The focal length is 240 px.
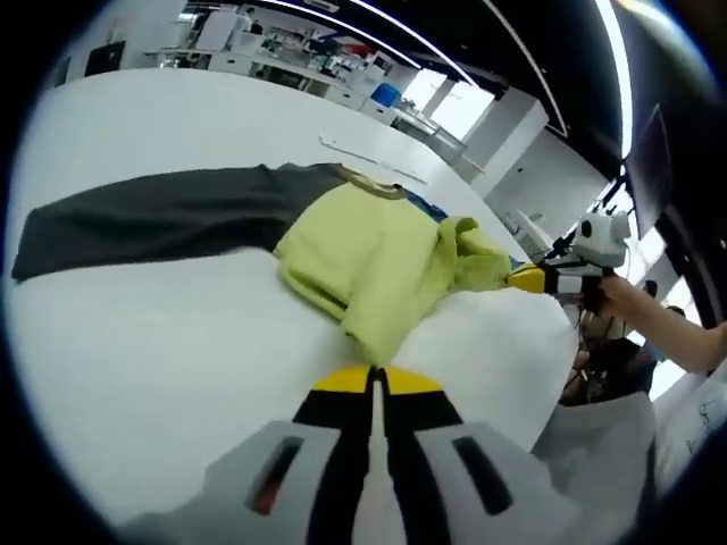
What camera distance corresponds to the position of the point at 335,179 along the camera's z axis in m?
0.32

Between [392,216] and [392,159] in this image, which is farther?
[392,159]

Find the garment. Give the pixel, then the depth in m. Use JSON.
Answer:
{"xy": [364, 250], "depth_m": 0.250}

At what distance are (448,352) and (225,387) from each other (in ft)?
0.64

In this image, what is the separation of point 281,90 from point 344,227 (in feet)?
2.50

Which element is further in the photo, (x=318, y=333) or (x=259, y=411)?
(x=318, y=333)

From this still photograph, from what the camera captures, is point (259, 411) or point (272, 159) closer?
point (259, 411)

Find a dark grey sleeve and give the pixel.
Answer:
(148, 216)

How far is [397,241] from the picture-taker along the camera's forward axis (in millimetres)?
217

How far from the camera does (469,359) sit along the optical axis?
22.6cm

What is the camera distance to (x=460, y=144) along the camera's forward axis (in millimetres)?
2446

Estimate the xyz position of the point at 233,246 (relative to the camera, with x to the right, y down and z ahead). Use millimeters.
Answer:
(-114, -16, 170)

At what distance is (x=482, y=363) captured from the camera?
231 millimetres

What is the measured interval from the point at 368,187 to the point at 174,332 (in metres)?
0.32

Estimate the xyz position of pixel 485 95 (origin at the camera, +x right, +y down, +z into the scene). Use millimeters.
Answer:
(2739, -4209, 4304)

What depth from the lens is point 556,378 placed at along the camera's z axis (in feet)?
1.00

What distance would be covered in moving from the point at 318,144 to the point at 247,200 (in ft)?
0.86

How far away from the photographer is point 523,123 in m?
3.20

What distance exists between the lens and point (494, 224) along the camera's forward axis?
748 millimetres

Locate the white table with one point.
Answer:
(148,341)
